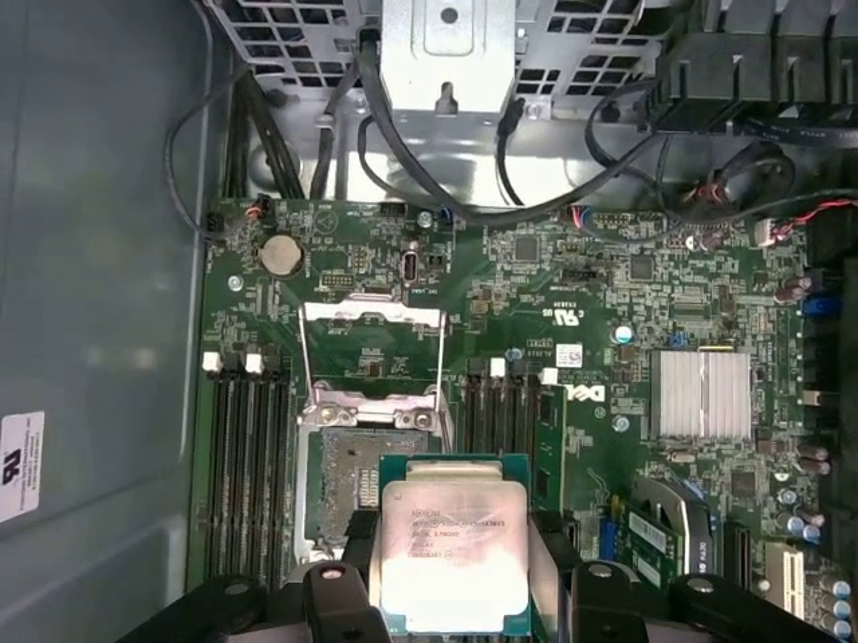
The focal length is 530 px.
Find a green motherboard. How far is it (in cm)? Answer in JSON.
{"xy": [577, 334], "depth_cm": 26.5}
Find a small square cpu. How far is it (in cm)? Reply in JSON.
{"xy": [453, 519], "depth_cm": 15.2}
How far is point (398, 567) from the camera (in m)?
0.150
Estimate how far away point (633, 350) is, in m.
0.260
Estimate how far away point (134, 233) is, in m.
0.207
